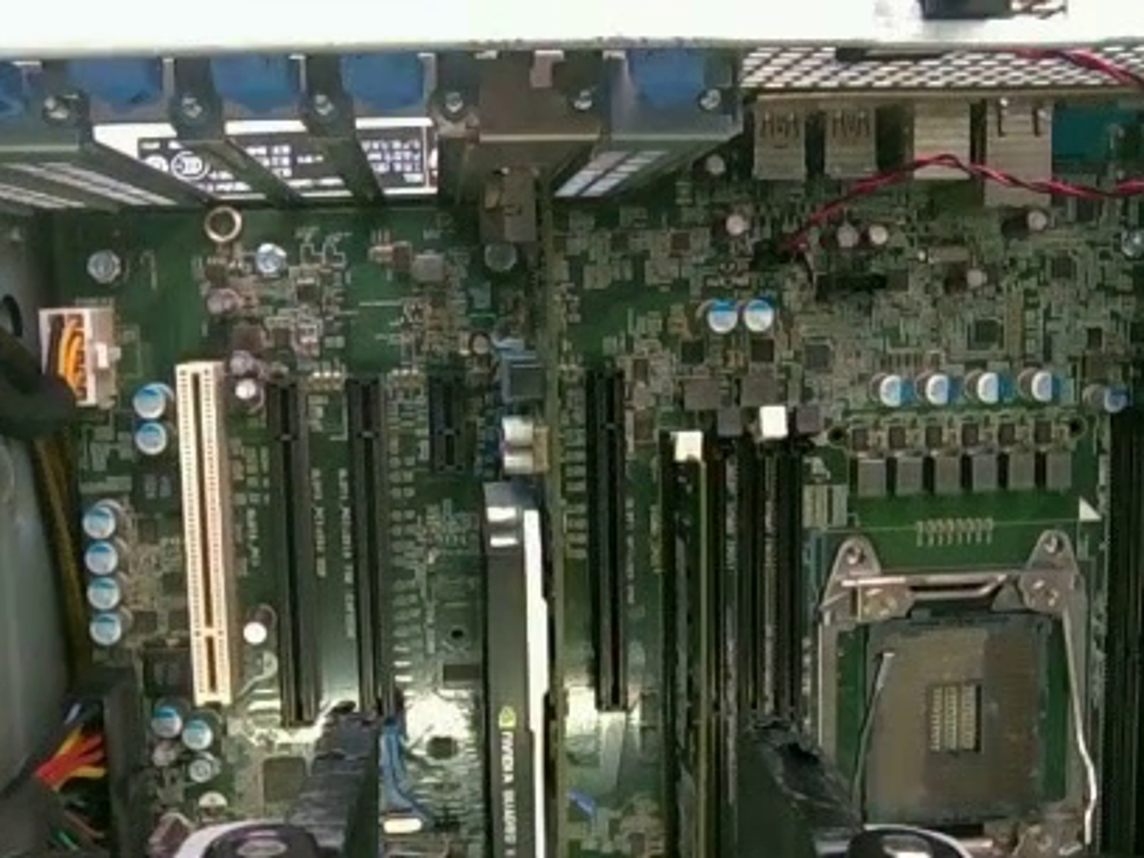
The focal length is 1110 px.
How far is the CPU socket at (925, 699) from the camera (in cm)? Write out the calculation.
True size ≈ 7.4 cm
Edge pixels: (816, 703), (1079, 695)
Apparent size = √((1079 − 816)² + (703 − 695)²) = 263 px
Depth = focal length × true size / apparent size = 1110 × 7.4 / 263 = 31.2 cm
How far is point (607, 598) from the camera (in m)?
0.289
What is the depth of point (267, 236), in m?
0.280
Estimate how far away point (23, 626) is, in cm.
26.2
